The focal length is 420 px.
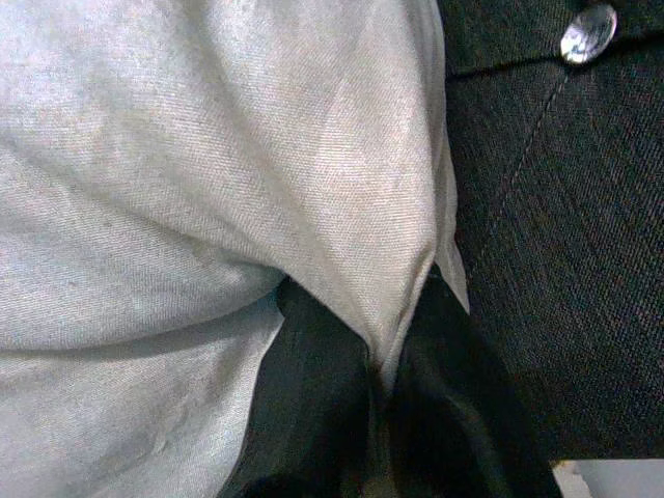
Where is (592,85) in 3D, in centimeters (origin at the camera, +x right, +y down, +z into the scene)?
(6.9, -4.2, 11.2)

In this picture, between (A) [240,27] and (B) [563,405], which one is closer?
(A) [240,27]

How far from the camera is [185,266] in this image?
0.225 ft

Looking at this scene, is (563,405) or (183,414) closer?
(183,414)

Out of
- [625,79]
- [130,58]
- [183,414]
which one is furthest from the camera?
[625,79]

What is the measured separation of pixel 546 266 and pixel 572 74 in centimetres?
5.3

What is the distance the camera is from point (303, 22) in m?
0.073

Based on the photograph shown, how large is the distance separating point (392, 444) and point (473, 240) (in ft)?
0.271

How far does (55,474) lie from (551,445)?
12.2 centimetres

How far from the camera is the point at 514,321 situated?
0.126 metres

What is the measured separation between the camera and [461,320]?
64 mm

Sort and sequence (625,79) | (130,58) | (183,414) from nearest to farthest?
(130,58) < (183,414) < (625,79)

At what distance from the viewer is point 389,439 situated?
6.7 cm

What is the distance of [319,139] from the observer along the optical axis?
0.071 m

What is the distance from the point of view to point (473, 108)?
5.37 inches

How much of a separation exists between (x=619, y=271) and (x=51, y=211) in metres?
0.125

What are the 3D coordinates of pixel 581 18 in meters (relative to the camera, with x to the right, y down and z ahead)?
(0.066, -0.060, 0.112)

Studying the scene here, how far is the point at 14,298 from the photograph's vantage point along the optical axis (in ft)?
0.229

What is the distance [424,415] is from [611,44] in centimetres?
10.6

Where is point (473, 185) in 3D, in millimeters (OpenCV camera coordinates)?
(45, -19, 135)

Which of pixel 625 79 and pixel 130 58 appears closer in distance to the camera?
pixel 130 58

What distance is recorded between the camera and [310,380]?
0.061 metres

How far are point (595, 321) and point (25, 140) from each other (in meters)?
0.131
